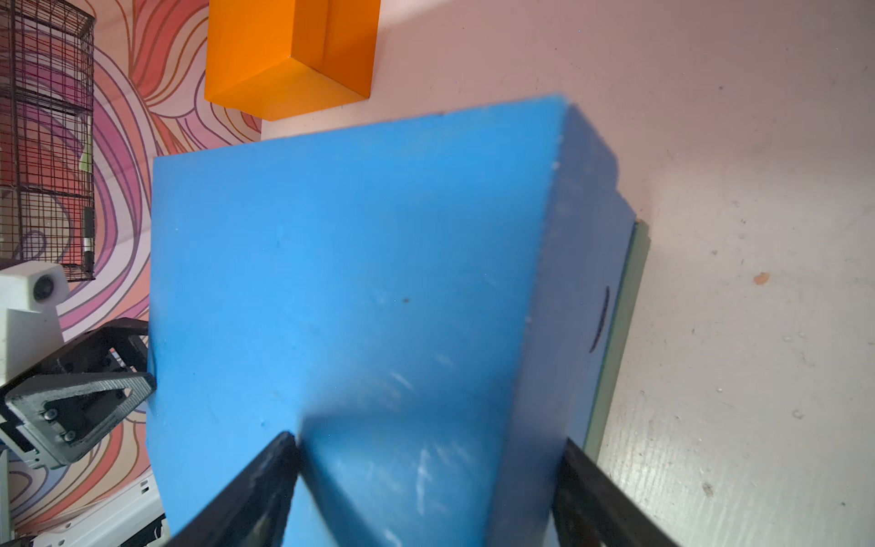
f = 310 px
Would moving the gripper 90 centimetres in its pointing direction leave it still before the orange box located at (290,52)? True or false?
=> false
is the orange box more right than the gripper fingers
True or false?
=> false
